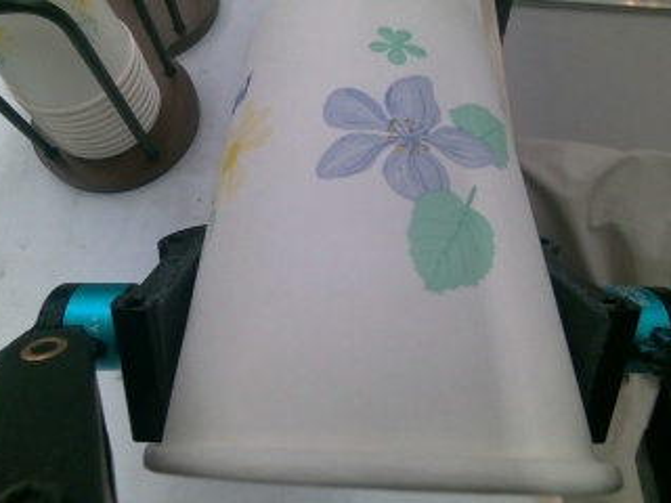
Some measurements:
### Let me know how far beyond the cup @ x=370, y=260 point x=223, y=40 sits along the viewing direction. (in inches) Roughly is fine. Spell it out.
Ten inches.

### Could you estimate how far point x=412, y=191 is from the camera? (in inches) Roughly is fine. Spell it out.
Three inches.

### Depth estimate for point x=328, y=436, please. (in inches) Roughly is fine. Spell it out.
Two inches.

### does the camera sit more than 1 inch from point x=395, y=357
Reply YES or NO.
YES.

### If you stretched a string from point x=412, y=191 straight to point x=659, y=439, how long would it be? (in inches) Roughly is fine. Spell it out.
Two inches.

### Does point x=122, y=457 lie beyond 4.4 inches of the camera? Reply YES or NO.
YES.

